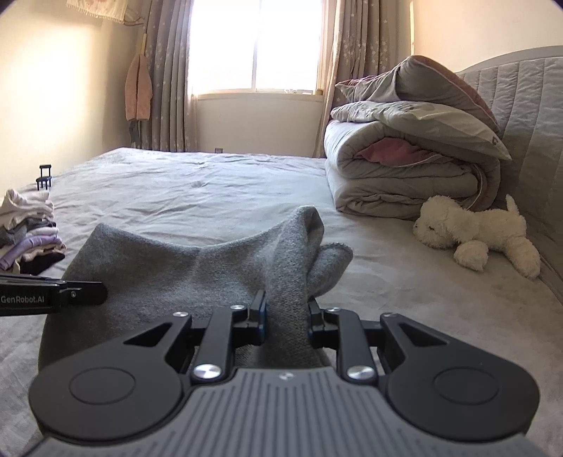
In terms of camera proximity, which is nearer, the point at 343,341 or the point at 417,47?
the point at 343,341

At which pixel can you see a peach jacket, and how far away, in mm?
(138, 89), 1973 mm

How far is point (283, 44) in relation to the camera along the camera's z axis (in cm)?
209.0

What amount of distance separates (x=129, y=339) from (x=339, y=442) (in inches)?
2.59

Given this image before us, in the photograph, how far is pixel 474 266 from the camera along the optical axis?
1.335ft

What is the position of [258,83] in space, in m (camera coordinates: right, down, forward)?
(-0.258, -1.492, 2.277)

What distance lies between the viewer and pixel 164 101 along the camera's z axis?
7.079 ft

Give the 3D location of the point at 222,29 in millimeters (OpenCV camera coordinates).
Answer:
(-631, -2099, 2014)

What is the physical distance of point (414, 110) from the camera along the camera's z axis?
0.489 meters

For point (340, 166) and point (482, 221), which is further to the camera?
point (340, 166)

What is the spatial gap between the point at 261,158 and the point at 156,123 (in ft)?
5.379

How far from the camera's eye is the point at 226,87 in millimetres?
2295

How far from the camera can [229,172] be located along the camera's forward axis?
3.413 ft

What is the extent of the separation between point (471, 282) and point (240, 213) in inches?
21.05

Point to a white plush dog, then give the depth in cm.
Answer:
[478, 232], 44.2 cm

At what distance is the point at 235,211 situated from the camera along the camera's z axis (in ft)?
2.130

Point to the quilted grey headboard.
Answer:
(531,116)

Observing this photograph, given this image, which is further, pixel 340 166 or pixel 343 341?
pixel 340 166

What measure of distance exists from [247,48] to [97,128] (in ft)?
5.414

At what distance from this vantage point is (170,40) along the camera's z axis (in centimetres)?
189.6
